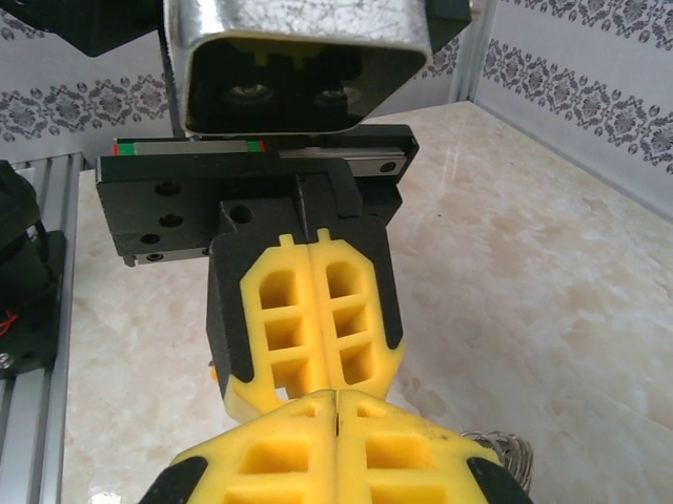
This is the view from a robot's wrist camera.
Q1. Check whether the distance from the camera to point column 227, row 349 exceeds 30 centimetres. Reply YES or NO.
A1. NO.

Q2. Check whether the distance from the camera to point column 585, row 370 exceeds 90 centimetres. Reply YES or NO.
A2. NO.

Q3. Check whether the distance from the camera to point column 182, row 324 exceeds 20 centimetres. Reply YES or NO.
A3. YES.

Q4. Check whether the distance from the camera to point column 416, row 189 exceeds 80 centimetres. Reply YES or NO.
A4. NO.

